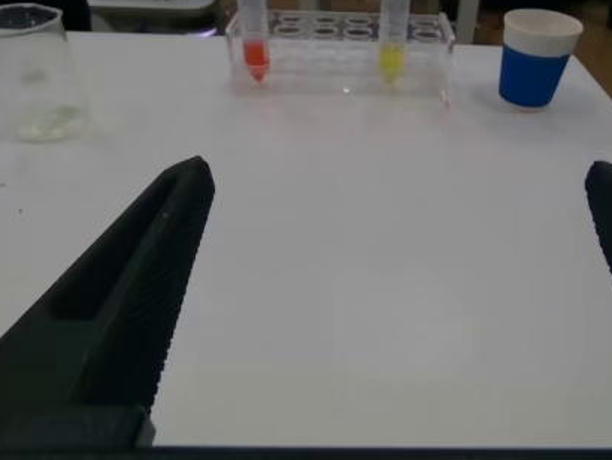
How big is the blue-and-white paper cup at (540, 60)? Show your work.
True size ~ 10.6 cm
Endpoints: (537, 108), (545, 10)
Apparent size = sqrt((545 - 537)**2 + (108 - 10)**2) = 98 px
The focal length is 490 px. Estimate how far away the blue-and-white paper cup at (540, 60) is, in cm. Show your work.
Depth = focal length * true size / apparent size = 490 * 10.6 / 98 = 53.0 cm
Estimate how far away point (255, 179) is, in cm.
42.6
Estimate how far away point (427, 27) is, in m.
0.545
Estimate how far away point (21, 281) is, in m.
0.328
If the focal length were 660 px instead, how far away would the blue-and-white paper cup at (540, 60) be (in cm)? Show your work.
Depth = focal length * true size / apparent size = 660 * 10.6 / 98 = 71.4 cm
